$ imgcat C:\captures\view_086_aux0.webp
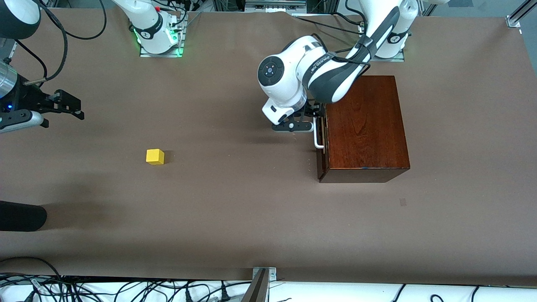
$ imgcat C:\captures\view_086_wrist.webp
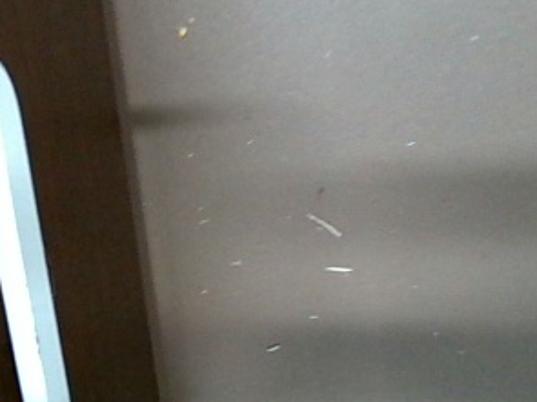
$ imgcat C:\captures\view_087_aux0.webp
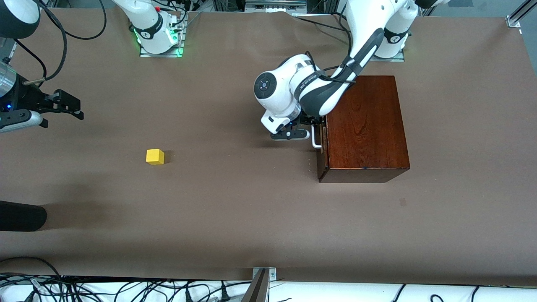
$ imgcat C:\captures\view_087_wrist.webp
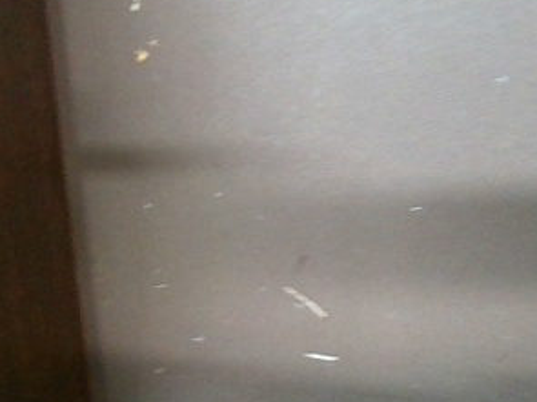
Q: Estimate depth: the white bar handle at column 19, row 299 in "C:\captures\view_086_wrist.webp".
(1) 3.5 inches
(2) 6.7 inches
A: (2)
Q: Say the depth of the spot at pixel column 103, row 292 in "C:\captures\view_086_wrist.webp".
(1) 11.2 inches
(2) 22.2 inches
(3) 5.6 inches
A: (1)
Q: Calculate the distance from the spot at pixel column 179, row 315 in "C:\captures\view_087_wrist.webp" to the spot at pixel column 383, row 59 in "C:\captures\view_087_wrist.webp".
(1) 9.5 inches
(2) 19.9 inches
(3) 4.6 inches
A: (3)
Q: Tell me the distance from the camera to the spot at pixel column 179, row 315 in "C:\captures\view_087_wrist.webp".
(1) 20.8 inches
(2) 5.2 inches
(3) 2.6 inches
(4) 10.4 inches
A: (4)
